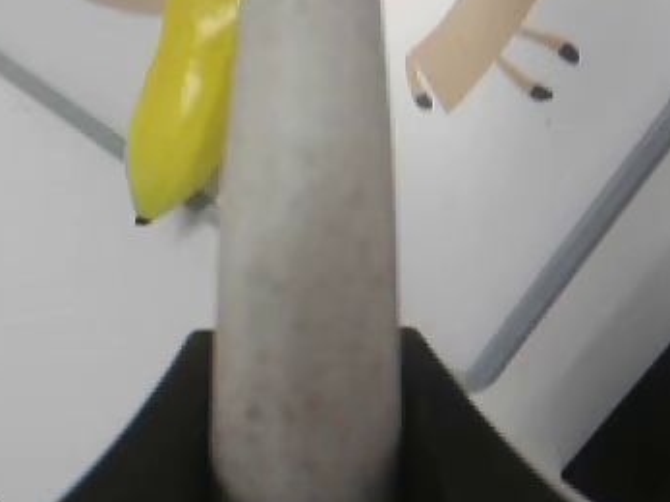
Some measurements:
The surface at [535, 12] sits 30.8 centimeters from the camera.
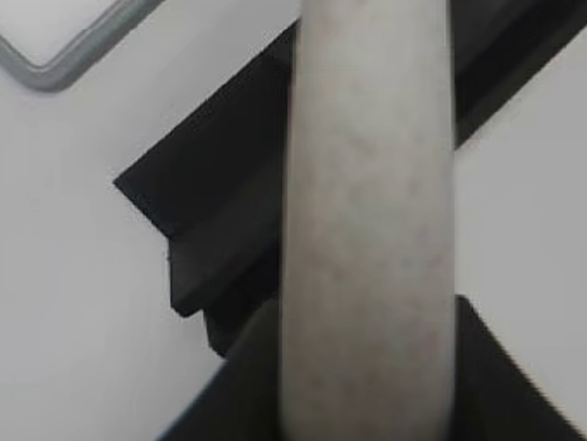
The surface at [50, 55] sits 31.2 centimeters from the camera.
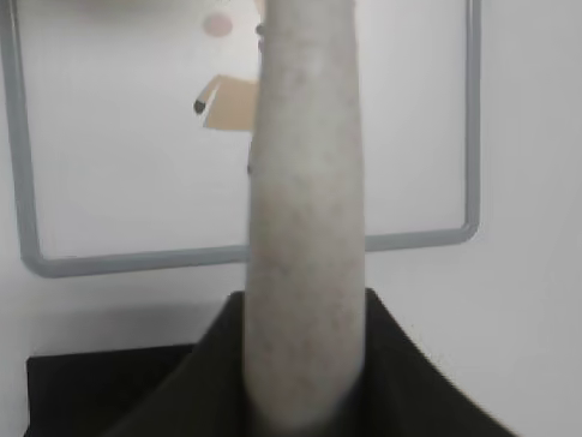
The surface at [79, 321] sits 28.2 centimeters from the camera.
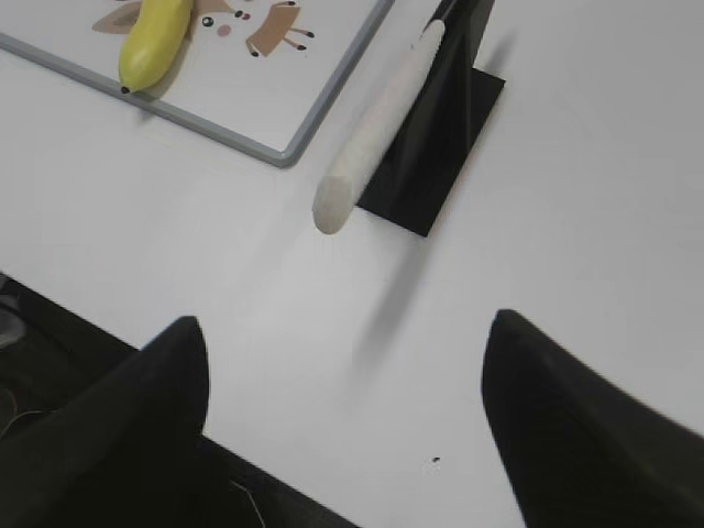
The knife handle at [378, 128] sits 25.1 centimeters from the camera.
